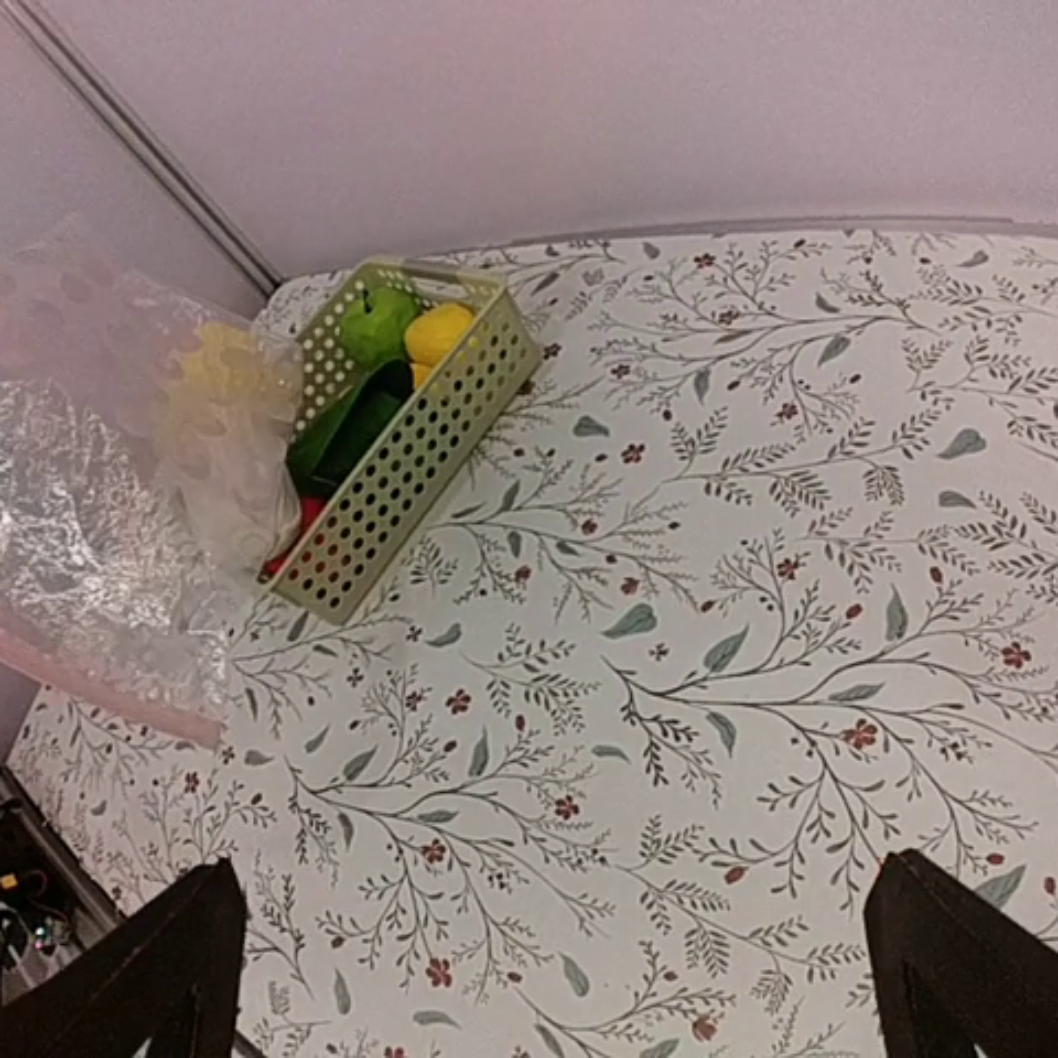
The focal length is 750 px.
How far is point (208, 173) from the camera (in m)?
0.80
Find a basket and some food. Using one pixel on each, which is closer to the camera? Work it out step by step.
Basket: pixel (338, 560), depth ≈ 51.5 cm
Food: pixel (378, 318), depth ≈ 62.1 cm
Depths: 51.5 < 62.1
Closer: basket
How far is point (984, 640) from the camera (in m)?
0.34
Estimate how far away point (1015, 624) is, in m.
0.33
